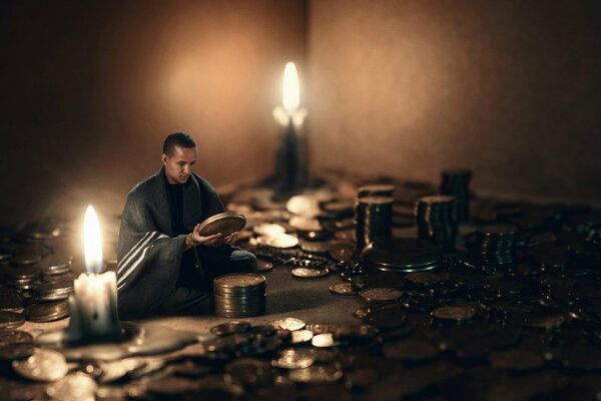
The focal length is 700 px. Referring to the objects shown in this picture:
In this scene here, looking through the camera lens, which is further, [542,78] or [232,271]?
[542,78]

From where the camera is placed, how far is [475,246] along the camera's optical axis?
17.2ft

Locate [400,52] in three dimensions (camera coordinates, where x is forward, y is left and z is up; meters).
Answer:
(8.06, -1.15, 1.70)

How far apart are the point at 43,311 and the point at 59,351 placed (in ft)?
2.32

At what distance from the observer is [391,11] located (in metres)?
8.05

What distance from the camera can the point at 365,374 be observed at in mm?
3334

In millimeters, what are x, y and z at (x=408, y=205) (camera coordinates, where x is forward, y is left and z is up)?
(6891, -1061, -44)

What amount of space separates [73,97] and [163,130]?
104cm

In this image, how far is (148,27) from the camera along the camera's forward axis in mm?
6785

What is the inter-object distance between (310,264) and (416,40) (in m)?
3.72

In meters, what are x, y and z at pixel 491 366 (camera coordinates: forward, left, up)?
(3.44, -0.94, -0.82)

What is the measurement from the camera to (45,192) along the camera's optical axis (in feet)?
20.3

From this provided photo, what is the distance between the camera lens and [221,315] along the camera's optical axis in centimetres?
425

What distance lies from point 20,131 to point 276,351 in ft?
11.5

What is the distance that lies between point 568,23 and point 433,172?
7.07 feet

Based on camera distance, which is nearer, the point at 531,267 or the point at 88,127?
the point at 531,267

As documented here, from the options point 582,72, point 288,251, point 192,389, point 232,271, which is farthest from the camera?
point 582,72

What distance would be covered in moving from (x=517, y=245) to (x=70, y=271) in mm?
3446

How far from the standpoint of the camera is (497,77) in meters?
7.34

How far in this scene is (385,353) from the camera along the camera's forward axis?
3594 mm

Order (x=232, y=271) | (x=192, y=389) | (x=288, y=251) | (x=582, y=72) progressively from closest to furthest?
(x=192, y=389)
(x=232, y=271)
(x=288, y=251)
(x=582, y=72)

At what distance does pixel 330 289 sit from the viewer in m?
4.72

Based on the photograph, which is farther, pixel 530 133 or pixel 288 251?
pixel 530 133
